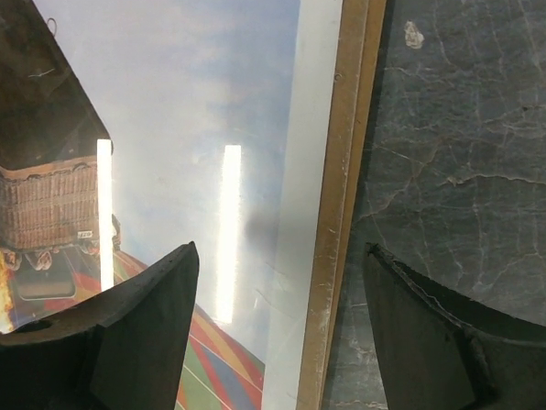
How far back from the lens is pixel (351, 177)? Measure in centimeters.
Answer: 16.2 cm
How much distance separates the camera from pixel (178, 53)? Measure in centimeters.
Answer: 17.7 cm
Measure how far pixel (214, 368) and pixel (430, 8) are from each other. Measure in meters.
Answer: 0.182 m
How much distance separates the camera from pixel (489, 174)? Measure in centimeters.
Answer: 14.7 cm
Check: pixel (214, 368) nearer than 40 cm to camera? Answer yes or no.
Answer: Yes
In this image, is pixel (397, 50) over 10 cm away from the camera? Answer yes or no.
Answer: Yes
